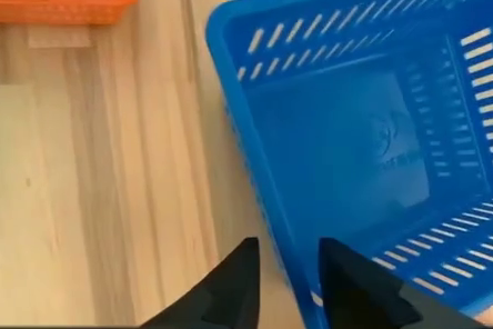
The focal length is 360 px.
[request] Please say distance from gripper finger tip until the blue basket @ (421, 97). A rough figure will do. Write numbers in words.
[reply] Ten inches.
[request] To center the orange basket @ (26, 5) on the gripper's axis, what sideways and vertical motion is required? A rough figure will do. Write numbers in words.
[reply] Left six inches, up three inches.
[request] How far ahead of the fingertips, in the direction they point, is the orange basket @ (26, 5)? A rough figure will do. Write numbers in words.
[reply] Six inches.
